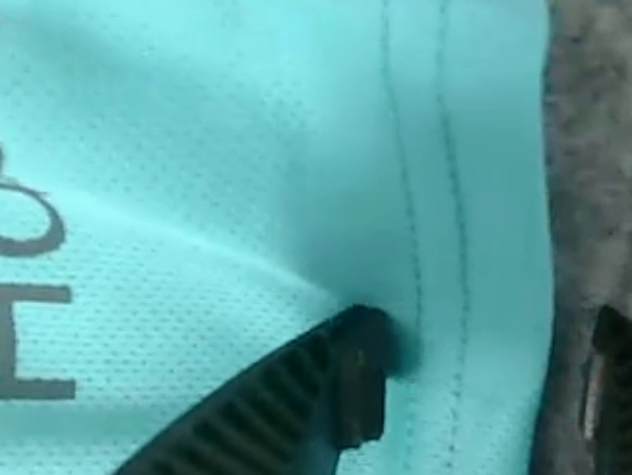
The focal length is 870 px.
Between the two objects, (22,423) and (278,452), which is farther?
(22,423)

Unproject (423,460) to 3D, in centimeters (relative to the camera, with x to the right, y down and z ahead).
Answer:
(1.5, 3.1, 12.2)

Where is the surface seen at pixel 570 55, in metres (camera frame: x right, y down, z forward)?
(0.030, -0.021, 0.098)

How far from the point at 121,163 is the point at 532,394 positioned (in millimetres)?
60

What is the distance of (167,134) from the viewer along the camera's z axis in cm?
11.2

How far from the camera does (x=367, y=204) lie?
0.367 feet

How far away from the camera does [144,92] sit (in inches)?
4.32

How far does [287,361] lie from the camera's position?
0.11 meters

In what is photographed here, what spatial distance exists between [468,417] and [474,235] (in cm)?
2.7

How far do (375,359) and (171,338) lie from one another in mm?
27

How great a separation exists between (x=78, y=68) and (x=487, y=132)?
4.9 centimetres

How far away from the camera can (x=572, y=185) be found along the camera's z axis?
0.10 m

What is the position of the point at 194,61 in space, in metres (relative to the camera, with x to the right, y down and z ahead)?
(-0.014, -0.021, 0.107)

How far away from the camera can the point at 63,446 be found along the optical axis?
12.9 centimetres

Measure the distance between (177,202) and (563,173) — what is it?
1.94 inches

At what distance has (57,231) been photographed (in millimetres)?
119

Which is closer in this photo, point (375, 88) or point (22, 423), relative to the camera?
point (375, 88)

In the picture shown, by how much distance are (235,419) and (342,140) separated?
0.116 ft

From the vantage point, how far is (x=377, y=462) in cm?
12.5

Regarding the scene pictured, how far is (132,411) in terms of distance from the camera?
0.416ft
